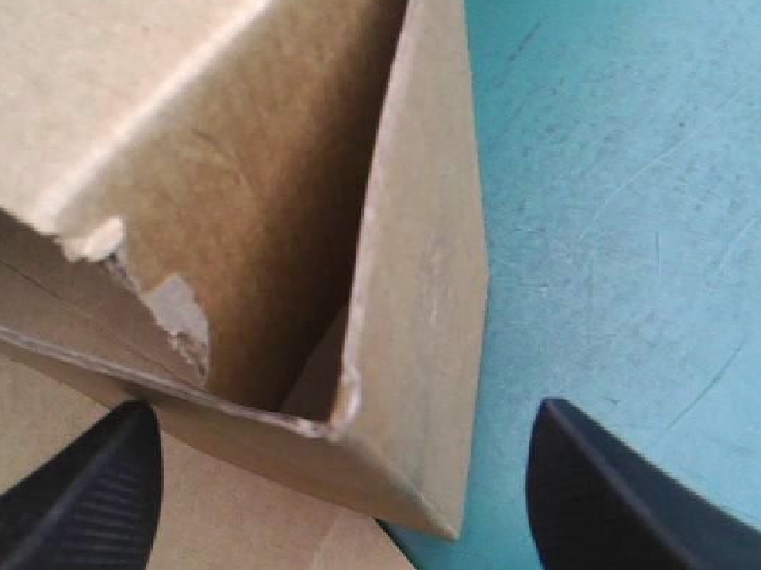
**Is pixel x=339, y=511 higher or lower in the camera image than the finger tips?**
Lower.

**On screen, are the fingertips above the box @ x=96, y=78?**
No.

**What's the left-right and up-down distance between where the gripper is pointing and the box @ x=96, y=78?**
Left: 28 mm, then up: 65 mm.

